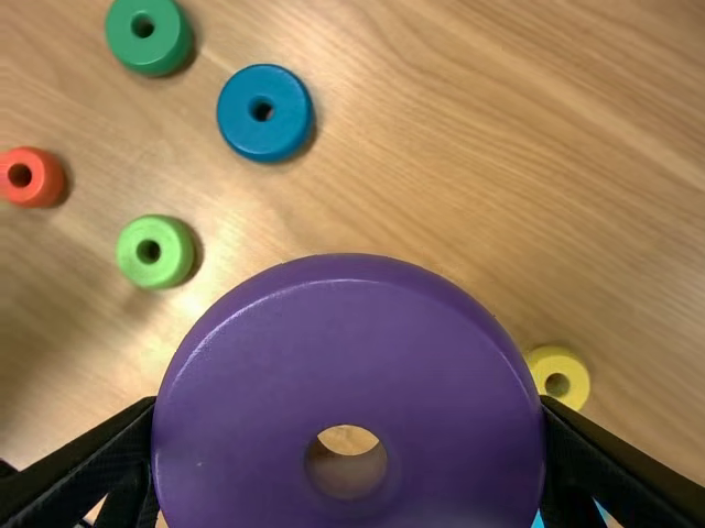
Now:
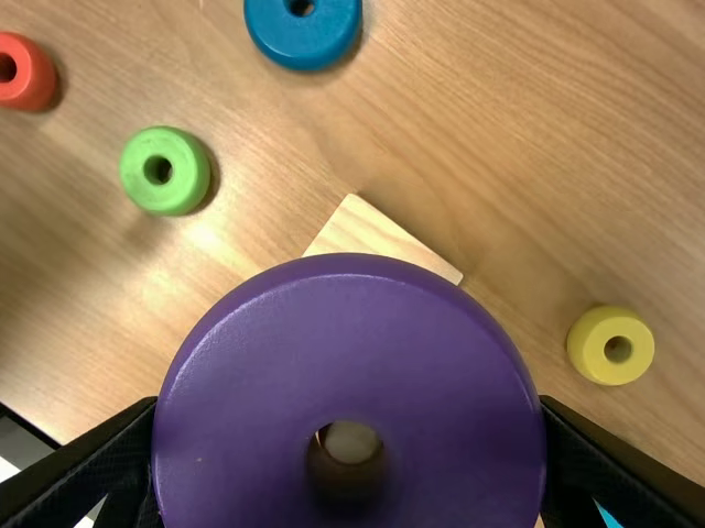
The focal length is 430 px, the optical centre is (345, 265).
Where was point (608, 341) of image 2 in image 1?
[549, 377]
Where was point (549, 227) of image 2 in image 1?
[488, 279]
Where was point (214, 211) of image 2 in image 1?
[198, 283]
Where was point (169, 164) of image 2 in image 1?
[157, 246]
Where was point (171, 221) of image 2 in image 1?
[161, 293]
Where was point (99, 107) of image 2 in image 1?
[99, 200]
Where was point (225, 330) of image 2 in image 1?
moved
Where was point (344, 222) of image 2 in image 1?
hidden
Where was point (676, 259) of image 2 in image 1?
[603, 300]
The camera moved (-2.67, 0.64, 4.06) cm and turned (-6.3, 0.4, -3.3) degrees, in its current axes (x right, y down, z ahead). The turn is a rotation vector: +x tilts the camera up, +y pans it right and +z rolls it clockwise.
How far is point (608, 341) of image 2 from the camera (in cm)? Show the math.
In image 1: (549, 377)
Lens distortion: small
Corrected for the turn = (549, 377) rotated by (6.3, -0.4, 3.3) degrees = (535, 339)
Parallax in x = 535 - 608 = -73 px
Pixels from centre = 535 - 345 = 190 px
Depth = (focal length * move right - pixels from centre * move ahead) / parallax = (430 * (-2.67) - 190 * 4.06) / (-73) = (-1148.1 - 771.4) / (-73) = -1919.5 / (-73) = 26.3 cm
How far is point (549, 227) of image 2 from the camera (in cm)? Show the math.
In image 1: (488, 279)
Lens distortion: small
Corrected for the turn = (488, 279) rotated by (6.3, -0.4, 3.3) degrees = (485, 240)
Parallax in x = 485 - 549 = -64 px
Pixels from centre = 485 - 345 = 140 px
Depth = (focal length * move right - pixels from centre * move ahead) / parallax = (430 * (-2.67) - 140 * 4.06) / (-64) = (-1148.1 - 568.4) / (-64) = -1716.5 / (-64) = 26.8 cm
